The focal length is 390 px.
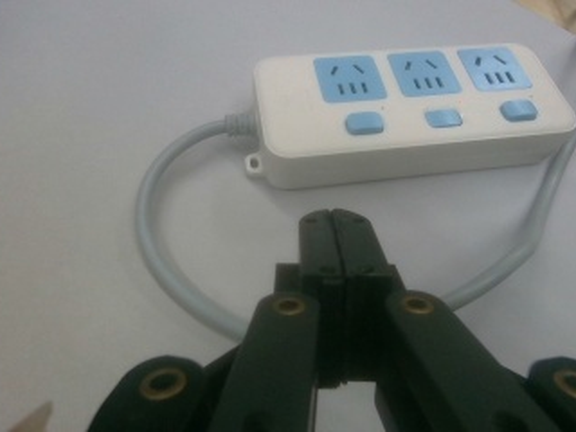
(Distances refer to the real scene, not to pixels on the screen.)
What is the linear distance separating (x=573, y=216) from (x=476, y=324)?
0.089 meters

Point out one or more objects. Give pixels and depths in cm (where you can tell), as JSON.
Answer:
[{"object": "strip", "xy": [411, 112], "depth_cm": 19.8}, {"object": "cable", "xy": [153, 243]}]

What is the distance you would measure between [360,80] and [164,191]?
0.119 m

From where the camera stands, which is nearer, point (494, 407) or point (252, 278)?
point (494, 407)

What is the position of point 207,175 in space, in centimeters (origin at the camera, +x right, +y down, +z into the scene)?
(-4.3, -2.2, 21.0)

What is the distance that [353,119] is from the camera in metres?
0.191

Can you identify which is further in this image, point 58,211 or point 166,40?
point 166,40

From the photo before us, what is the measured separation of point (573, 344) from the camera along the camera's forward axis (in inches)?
6.82

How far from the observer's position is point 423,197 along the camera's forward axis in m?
0.209

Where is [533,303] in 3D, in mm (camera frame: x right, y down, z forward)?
(117, 41, 182)

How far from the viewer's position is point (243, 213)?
19.9 centimetres

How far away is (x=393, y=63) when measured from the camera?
21.4 centimetres

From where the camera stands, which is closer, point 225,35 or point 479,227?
point 479,227

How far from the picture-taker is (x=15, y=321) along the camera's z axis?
0.170m

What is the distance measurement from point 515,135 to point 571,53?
141 millimetres

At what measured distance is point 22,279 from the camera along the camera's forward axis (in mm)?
178

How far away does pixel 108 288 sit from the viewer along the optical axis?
0.584ft

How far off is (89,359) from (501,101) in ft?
0.764
